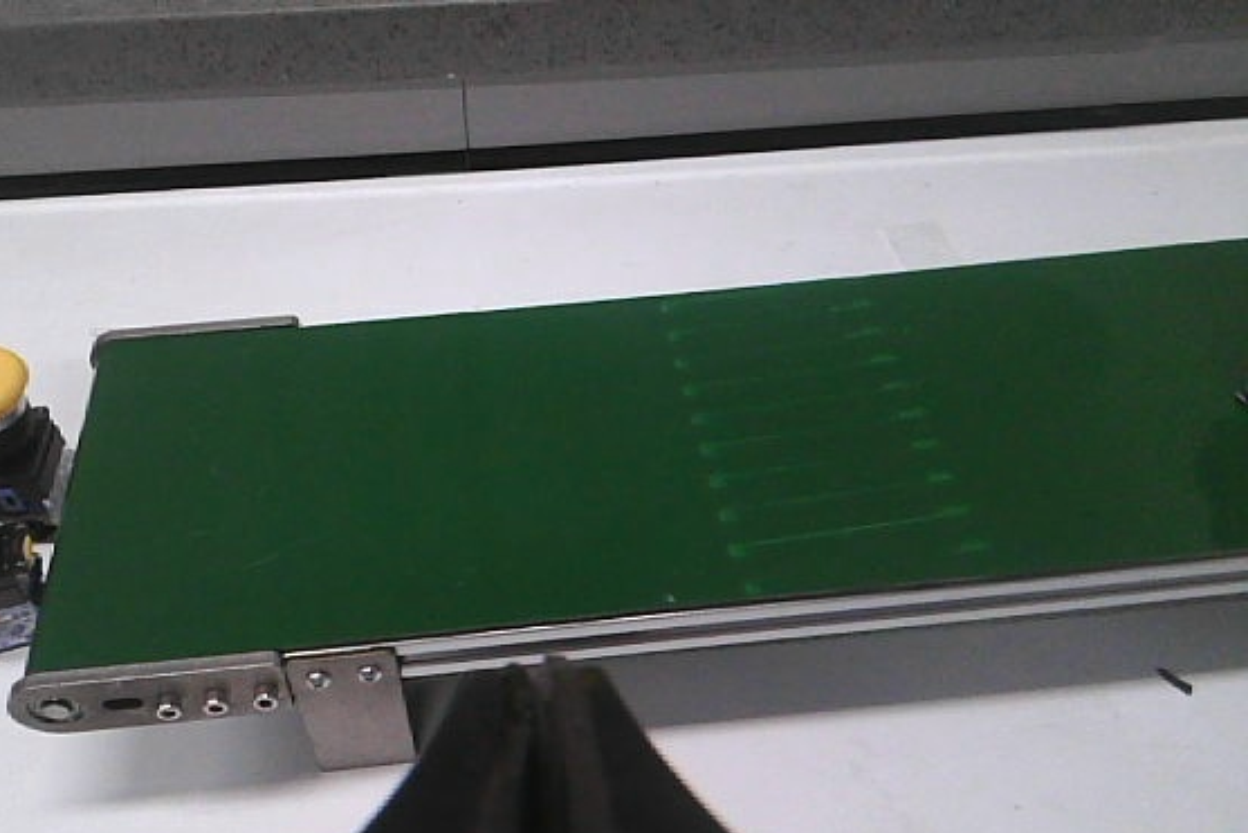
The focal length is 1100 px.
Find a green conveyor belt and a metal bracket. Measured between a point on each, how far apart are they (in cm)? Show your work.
Green conveyor belt: pixel (456, 472), depth ≈ 37.8 cm
Metal bracket: pixel (346, 694), depth ≈ 34.6 cm
Offset in the image plane ≈ 7.7 cm
Depth offset = 37.8 - 34.6 = 3.2 cm
Distance = √(offset in the image plane² + depth offset²) = √(7.7² + 3.2²) = 8.3 cm
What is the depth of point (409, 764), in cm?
38.0
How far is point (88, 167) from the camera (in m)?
0.605
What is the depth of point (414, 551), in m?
0.355
